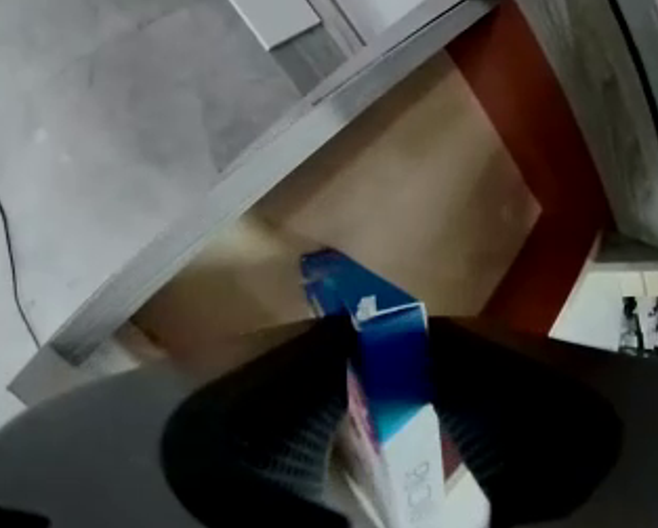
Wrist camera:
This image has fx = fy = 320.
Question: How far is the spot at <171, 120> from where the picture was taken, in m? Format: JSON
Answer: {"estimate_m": 0.61}

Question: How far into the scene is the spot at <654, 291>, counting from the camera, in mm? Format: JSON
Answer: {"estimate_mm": 1834}

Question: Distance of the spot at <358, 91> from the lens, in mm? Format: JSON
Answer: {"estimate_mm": 111}

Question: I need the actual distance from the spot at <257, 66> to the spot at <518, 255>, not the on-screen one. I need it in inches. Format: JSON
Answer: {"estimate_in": 27}

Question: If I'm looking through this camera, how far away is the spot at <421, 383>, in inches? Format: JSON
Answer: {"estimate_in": 4}

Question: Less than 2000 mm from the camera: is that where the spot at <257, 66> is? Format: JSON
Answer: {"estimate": true}

